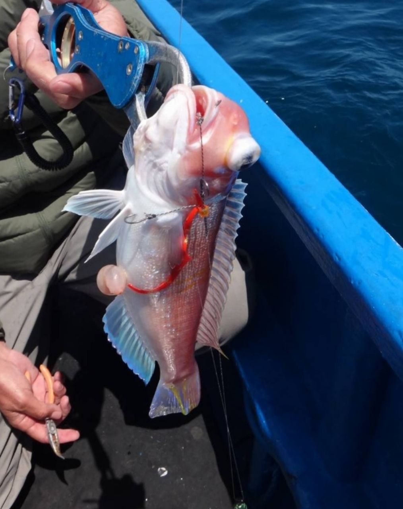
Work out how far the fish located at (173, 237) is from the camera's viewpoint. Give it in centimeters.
Somewhere near 82.6cm.
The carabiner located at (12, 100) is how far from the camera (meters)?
0.905m from the camera.
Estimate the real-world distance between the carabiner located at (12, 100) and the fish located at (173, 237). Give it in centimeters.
I'd say 26.9cm.
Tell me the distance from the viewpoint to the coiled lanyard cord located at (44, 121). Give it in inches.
35.8in or so.
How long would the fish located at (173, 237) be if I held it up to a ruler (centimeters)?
Looks like 37.0cm.
